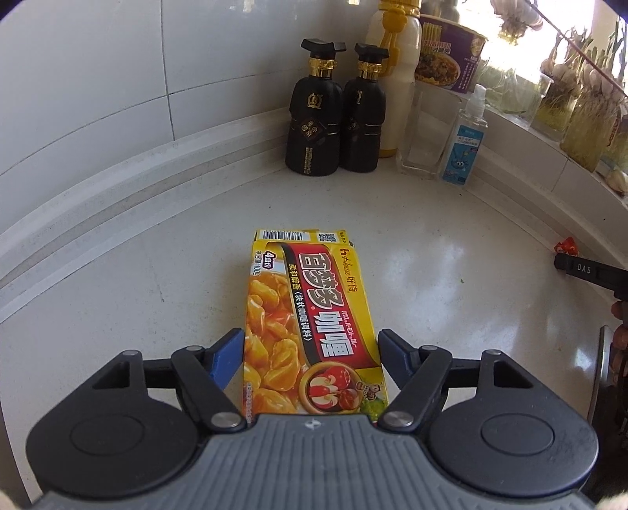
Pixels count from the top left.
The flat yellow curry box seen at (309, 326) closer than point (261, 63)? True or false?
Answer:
True
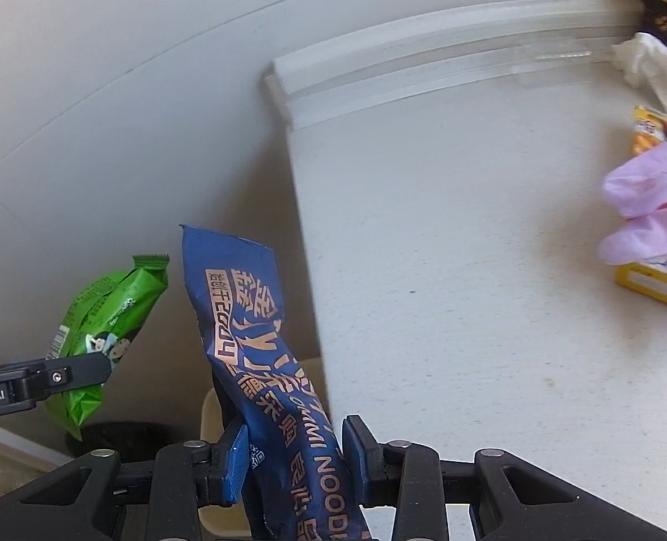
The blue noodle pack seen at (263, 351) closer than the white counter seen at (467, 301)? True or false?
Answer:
True
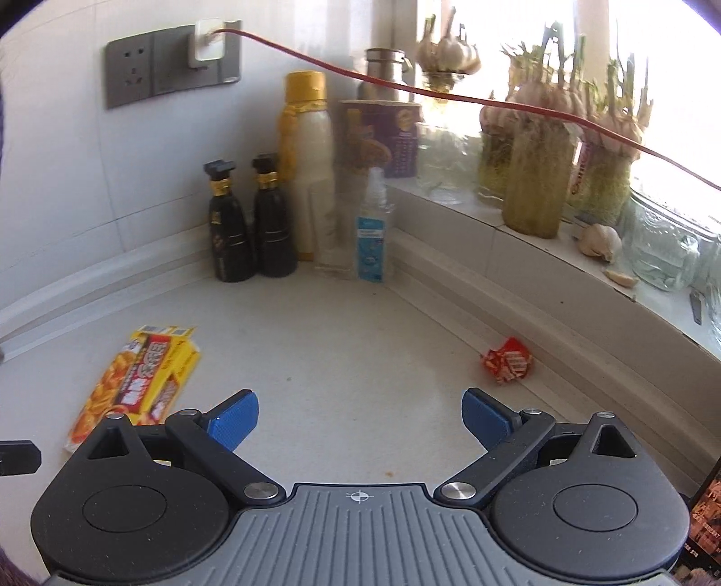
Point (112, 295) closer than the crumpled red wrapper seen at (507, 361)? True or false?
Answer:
False
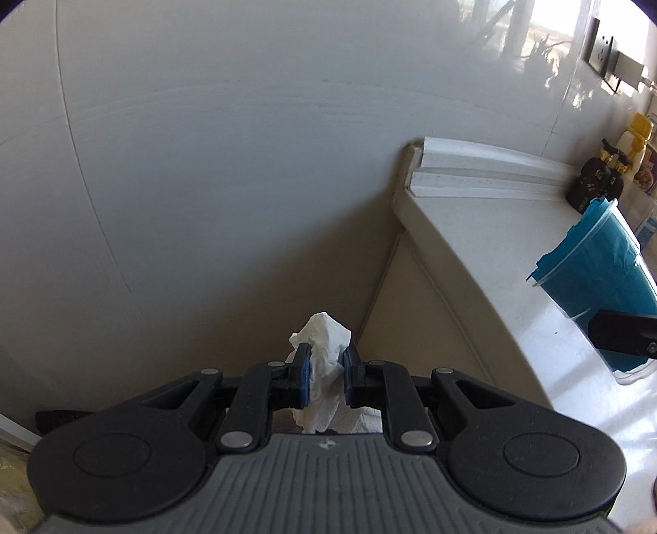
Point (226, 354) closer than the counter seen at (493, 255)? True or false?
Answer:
False
